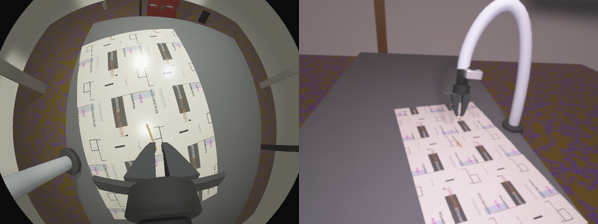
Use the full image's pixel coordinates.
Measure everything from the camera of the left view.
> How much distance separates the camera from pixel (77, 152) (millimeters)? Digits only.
234
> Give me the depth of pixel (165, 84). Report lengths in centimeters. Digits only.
27.8
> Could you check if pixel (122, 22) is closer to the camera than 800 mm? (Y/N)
Y
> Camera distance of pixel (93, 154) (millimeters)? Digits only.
238
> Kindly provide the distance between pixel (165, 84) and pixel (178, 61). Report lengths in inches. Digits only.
3.9
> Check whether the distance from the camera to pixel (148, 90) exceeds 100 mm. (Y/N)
Y
